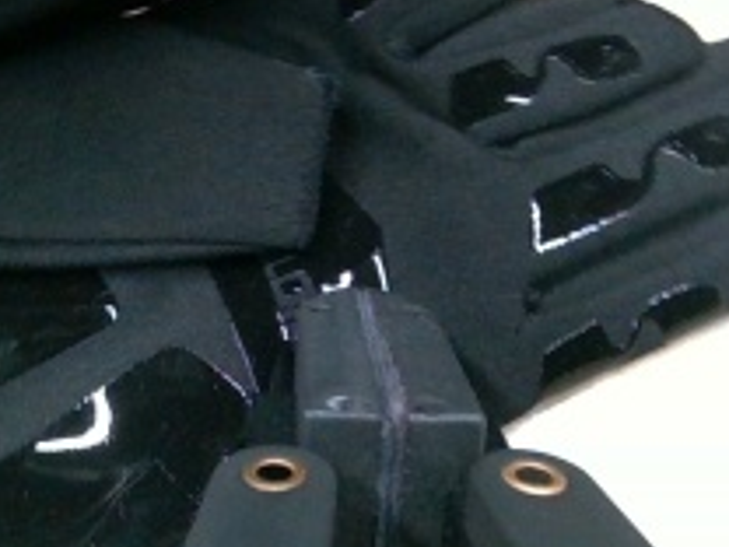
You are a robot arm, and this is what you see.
Along the viewing direction, how far away is the black gloves at (71, 275)? In centimeters, please. No need to be exact. Digits only.

11

Depth estimate for point (544, 89), please. In centimeters, please. No need to be exact. Digits only.

14

Work out which of point (474, 306) and point (215, 138) is closer to the camera.

point (474, 306)

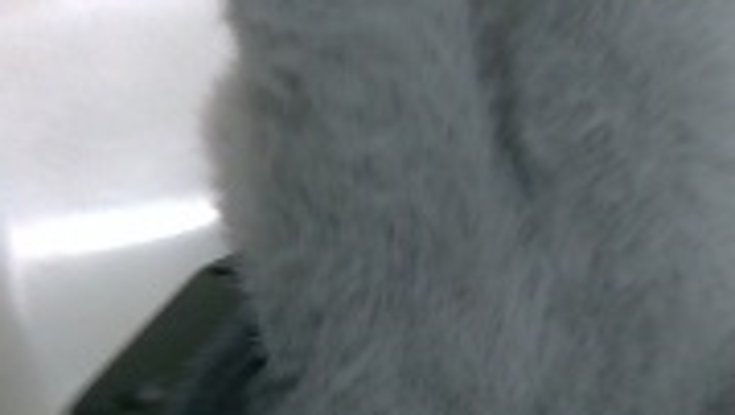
Along the viewing direction, how far away is the grey mitten at (576, 228)? In centimeters, please. No need to be exact. Digits only.

8

Depth estimate for point (490, 137), please. In centimeters, please. No need to be exact. Digits only.

8

Work out which of point (34, 265) and point (617, 240) is closer to the camera.

point (617, 240)

